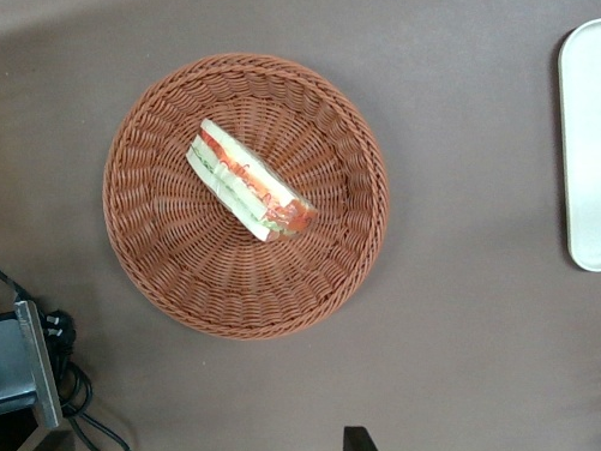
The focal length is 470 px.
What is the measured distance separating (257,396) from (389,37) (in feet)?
1.456

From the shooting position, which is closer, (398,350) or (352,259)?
(352,259)

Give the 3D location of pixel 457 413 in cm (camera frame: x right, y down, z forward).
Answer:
(19.8, 23.8, 58.3)

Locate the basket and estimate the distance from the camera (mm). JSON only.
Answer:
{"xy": [149, 264], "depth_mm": 503}

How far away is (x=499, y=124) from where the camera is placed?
1.684 ft

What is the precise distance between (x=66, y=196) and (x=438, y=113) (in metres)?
0.425

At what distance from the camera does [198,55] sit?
0.497 metres

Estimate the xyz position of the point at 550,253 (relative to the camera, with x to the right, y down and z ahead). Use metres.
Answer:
(0.284, 0.033, 0.542)

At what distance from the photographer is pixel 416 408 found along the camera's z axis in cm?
58.2

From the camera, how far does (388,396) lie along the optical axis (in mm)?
578

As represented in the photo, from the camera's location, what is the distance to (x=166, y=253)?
1.719 feet

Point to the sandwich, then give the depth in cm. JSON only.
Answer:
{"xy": [247, 179], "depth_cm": 42.1}

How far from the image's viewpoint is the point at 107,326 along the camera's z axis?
0.558 meters

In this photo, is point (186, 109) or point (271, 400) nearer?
point (186, 109)

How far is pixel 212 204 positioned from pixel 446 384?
360 millimetres

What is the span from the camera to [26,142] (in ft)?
1.682

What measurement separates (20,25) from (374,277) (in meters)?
0.474

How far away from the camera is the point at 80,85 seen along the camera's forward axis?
0.502 metres

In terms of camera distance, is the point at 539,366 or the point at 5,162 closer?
the point at 5,162
